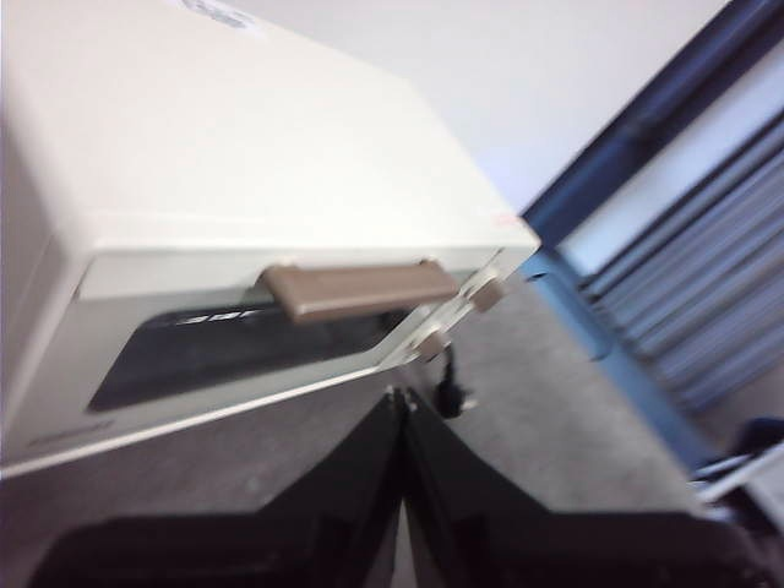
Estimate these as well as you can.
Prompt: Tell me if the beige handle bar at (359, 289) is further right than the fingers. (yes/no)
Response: No.

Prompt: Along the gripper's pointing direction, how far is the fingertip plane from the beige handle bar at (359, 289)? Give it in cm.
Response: 15.8 cm in the pointing direction.

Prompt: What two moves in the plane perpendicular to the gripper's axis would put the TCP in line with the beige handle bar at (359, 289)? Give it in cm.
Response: The gripper should go 2.2 cm left and 2.5 cm down.

